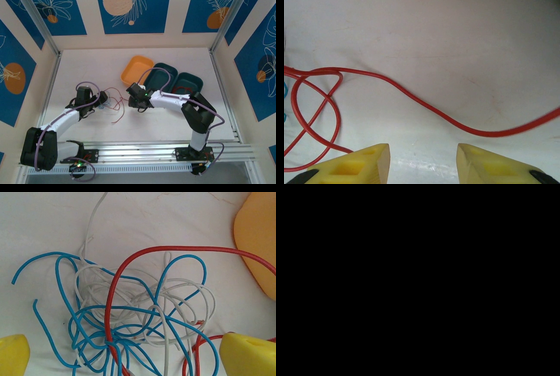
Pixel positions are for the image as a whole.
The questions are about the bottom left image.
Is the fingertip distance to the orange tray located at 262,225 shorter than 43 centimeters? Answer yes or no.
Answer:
yes
